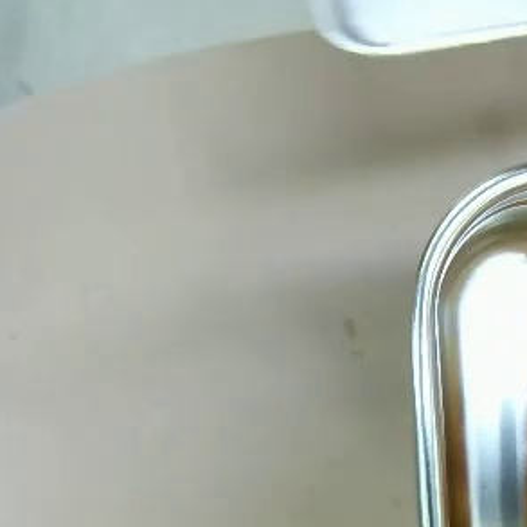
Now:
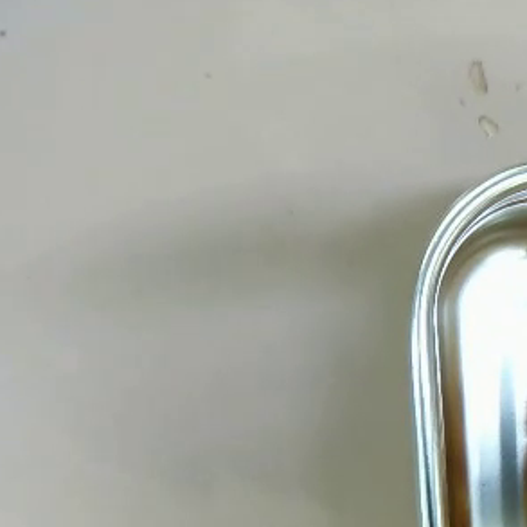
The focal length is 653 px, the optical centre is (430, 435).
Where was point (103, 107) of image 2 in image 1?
[154, 347]
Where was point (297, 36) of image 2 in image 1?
[255, 310]
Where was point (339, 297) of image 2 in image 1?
[285, 451]
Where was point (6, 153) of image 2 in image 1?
[99, 369]
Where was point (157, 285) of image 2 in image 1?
[192, 446]
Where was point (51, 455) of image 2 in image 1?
out of view
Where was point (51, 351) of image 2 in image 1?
[134, 480]
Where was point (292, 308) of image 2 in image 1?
[262, 457]
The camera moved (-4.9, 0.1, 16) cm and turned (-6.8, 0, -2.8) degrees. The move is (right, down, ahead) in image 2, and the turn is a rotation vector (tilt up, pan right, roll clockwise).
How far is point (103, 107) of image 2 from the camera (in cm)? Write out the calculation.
Match in image 1: (154, 347)
Lens distortion: too large to triangulate
Estimated depth ~ 15.1 cm
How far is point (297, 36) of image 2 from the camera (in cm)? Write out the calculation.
Match in image 1: (255, 310)
Lens distortion: too large to triangulate
Estimated depth ~ 15.1 cm
